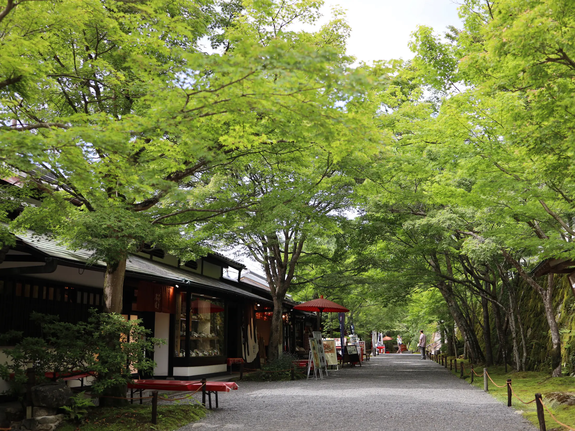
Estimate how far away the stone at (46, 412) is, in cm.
714.5
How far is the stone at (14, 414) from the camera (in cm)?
733.6
